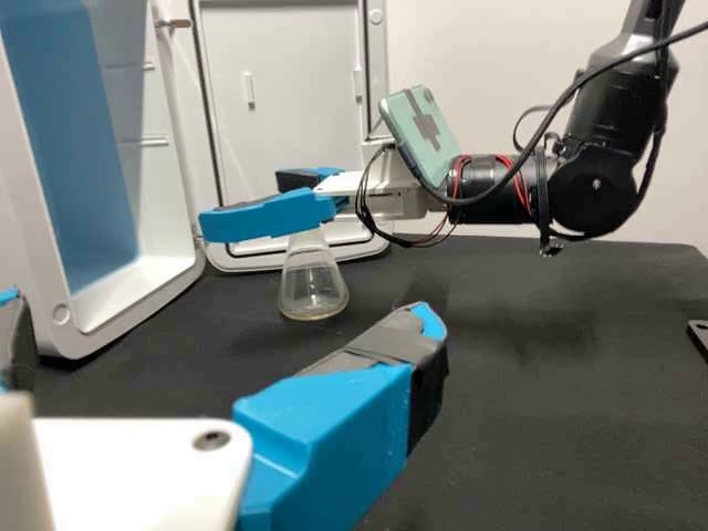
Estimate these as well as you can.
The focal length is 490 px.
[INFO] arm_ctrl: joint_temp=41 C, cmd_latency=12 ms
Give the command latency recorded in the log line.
12 ms
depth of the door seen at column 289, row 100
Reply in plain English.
Its depth is about 54.3 centimeters.
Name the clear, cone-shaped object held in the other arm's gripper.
A conical flask
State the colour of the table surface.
The table surface is black.
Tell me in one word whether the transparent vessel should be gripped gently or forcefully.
Gently
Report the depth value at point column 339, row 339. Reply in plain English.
Estimated at 47.3 centimeters.
